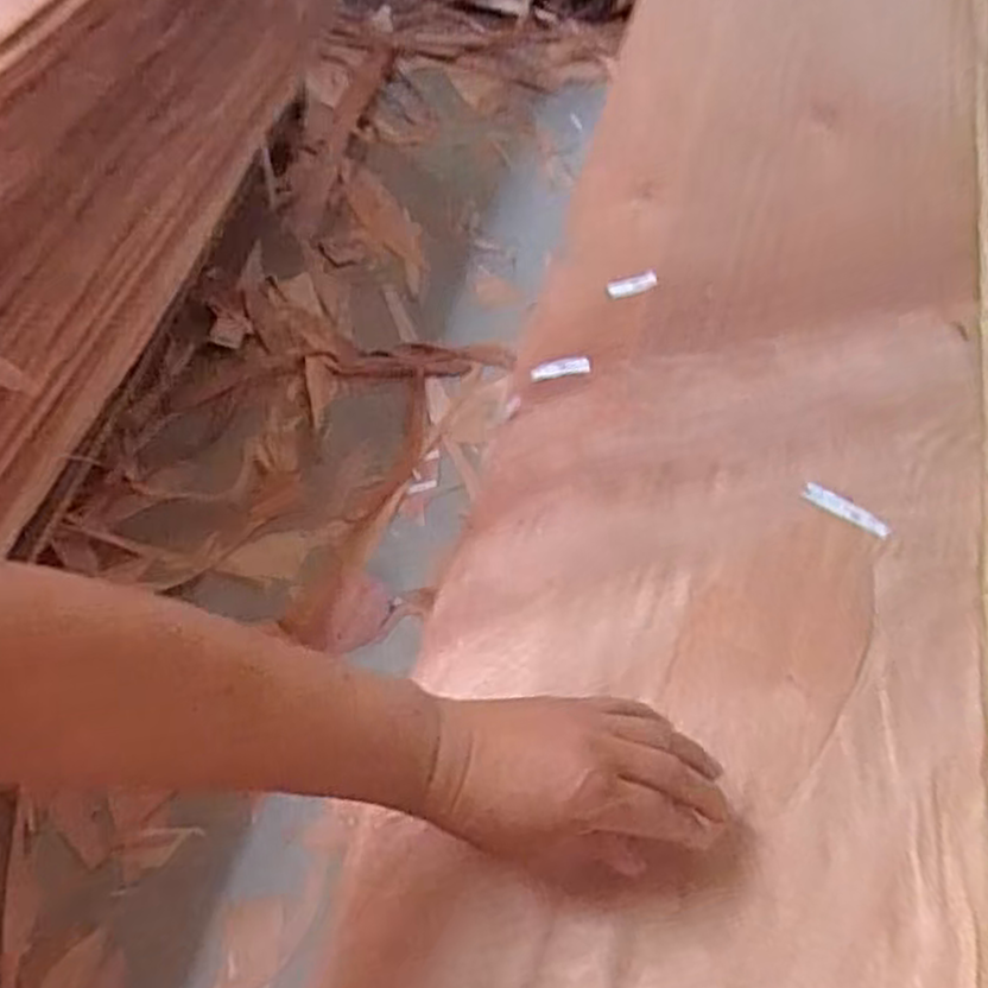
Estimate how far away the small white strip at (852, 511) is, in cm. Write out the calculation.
Edges: (803, 488), (890, 533)
True size ≈ 6.0 cm
Size in the image = √((890 - 803)² + (533 - 488)²) = 98 px
Focal length ≈ 940 px
Distance = focal length × true size / size in the image = 940 × 6.0 / 98 = 57.6 cm
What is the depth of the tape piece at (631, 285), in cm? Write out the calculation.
Edges: (606, 293), (658, 278)
True size ≈ 4.1 cm
Size in the image = √((658 - 606)² + (293 - 278)²) = 54 px
Distance = focal length × true size / size in the image = 940 × 4.1 / 54 = 71.4 cm
